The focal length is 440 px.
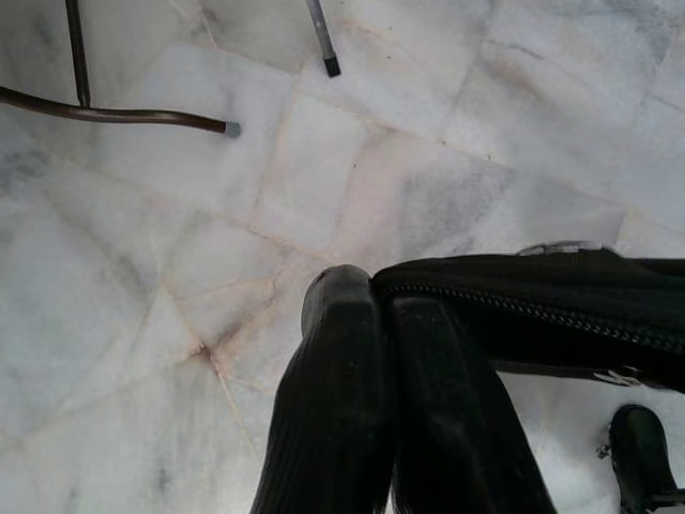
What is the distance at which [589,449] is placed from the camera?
2.072ft

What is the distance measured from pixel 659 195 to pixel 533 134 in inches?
8.51

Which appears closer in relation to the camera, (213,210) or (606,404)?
(606,404)

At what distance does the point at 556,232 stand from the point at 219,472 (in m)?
0.662

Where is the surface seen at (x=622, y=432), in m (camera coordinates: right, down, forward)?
(0.391, 0.252, 0.613)

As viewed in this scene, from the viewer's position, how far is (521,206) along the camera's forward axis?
693 mm

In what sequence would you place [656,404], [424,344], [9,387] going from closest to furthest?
[424,344]
[656,404]
[9,387]

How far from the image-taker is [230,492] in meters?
0.689

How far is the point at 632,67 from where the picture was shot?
2.301 ft

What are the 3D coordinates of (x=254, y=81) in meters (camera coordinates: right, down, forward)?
(-0.164, -0.305, 0.757)

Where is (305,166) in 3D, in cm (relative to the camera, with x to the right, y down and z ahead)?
(-7.1, -15.1, 73.1)

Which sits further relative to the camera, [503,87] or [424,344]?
[503,87]

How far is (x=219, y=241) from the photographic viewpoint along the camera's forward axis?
2.417ft

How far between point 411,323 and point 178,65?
86.9 centimetres

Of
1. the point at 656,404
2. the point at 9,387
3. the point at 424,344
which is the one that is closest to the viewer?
the point at 424,344

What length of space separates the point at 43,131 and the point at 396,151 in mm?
679

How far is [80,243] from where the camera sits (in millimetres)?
783

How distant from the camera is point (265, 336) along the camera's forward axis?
0.710 meters

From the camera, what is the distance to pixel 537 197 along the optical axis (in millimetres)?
692

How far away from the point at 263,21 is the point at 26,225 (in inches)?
22.96

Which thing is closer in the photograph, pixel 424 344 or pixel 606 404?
pixel 424 344

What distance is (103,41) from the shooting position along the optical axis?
2.695 feet

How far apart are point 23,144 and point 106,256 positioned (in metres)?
0.297
